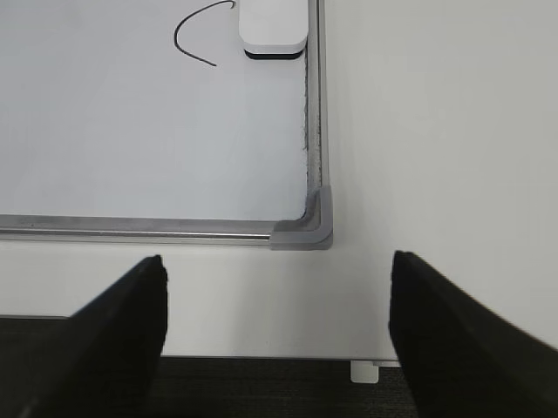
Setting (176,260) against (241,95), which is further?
(241,95)

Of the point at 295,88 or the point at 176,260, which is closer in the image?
the point at 176,260

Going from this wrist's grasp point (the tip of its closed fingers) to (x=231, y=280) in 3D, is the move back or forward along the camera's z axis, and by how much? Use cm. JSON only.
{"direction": "forward", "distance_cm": 18.9}

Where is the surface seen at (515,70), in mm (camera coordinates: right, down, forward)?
(210, -110, 386)

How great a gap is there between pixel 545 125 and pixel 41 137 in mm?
421

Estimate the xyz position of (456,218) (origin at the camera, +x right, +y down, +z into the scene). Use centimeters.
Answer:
(13.4, 1.9, 32.8)

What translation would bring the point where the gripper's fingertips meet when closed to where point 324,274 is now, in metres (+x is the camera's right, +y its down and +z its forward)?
(0.033, 0.034, 0.190)

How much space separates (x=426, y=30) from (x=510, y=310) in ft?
0.854

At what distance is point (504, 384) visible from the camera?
0.214ft

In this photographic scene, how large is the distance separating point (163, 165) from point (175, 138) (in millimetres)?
27

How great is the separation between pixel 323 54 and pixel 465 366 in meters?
0.354

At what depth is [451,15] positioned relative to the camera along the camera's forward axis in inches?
16.38

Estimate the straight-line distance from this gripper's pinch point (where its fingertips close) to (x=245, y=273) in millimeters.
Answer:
196

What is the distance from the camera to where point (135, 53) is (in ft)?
1.303

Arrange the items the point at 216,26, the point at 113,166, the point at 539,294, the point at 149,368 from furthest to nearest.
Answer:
the point at 216,26 > the point at 113,166 > the point at 539,294 > the point at 149,368

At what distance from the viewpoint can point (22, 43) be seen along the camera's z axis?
40.5 centimetres

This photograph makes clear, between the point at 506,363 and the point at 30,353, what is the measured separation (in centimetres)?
7.9

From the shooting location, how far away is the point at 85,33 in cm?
40.9

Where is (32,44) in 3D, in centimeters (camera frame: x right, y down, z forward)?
(-23.3, -13.9, 40.4)

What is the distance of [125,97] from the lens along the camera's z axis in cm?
37.7

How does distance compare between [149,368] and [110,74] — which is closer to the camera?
[149,368]

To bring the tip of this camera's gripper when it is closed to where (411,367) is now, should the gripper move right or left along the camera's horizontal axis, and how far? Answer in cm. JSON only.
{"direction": "right", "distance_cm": 3.3}

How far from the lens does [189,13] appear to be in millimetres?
418

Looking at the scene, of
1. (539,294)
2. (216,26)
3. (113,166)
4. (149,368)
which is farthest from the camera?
(216,26)

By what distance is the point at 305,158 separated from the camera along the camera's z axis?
347 millimetres

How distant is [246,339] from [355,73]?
24.6cm

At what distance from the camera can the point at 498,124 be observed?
362mm
